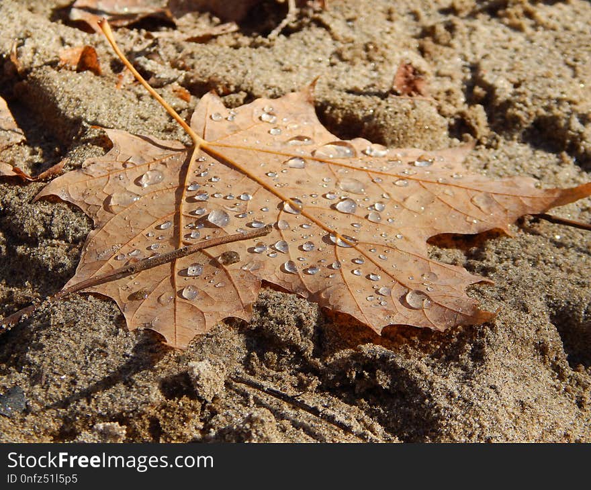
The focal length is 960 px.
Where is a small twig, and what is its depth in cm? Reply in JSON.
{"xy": [301, 407], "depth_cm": 19.5}
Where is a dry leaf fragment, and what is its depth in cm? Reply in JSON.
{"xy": [80, 59], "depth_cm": 26.3}
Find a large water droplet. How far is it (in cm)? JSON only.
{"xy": [336, 150], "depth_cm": 23.2}
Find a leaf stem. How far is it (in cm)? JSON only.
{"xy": [146, 84], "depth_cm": 24.7}
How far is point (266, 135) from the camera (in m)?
0.234
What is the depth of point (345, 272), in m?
0.204
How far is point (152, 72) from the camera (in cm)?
26.3
